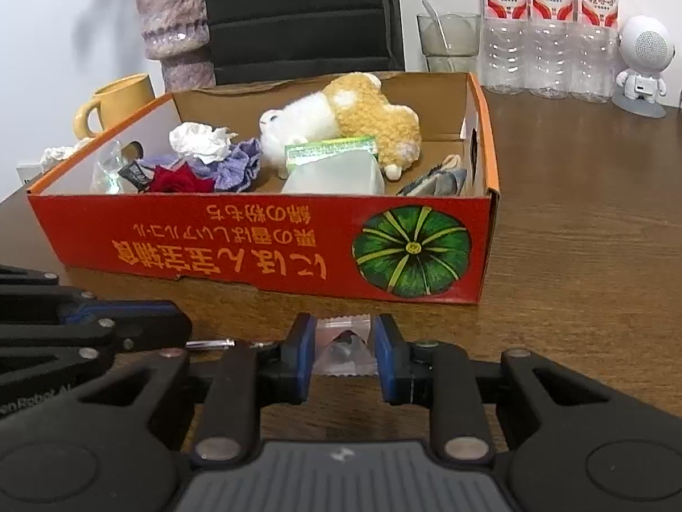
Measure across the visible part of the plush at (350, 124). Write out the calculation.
Physical size: about 13.7 cm
Endpoints: (260, 121), (419, 128)
Size in the image = sqrt((419 - 260)^2 + (128 - 121)^2) = 159 px
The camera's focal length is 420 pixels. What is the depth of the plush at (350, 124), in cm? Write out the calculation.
Depth = focal length * physical size / size in the image = 420 * 13.7 / 159 = 36.2 cm
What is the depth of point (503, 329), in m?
0.21
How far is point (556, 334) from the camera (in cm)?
20.0
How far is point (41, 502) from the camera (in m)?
0.04
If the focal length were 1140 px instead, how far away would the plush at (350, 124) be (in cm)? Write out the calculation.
Depth = focal length * physical size / size in the image = 1140 * 13.7 / 159 = 98.2 cm
